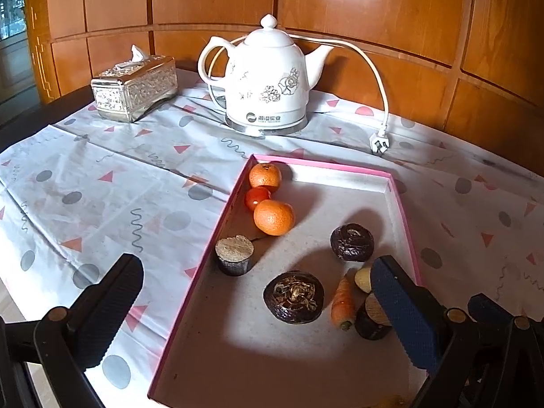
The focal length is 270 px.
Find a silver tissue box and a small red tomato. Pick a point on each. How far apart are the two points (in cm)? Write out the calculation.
Silver tissue box: pixel (134, 87), depth ≈ 48.0 cm
Small red tomato: pixel (257, 197), depth ≈ 29.2 cm
Gap across the image ≈ 30.9 cm
Depth gap = 48.0 − 29.2 = 18.8 cm
Straight-line distance = √(gap across the image² + depth gap²) = √(30.9² + 18.8²) = 36.2 cm
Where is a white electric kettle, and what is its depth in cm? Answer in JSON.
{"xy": [270, 83], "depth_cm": 41.1}
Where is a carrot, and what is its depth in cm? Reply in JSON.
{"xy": [343, 303], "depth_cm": 19.5}
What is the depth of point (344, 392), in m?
0.147
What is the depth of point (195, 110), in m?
0.537
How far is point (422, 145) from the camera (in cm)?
45.3
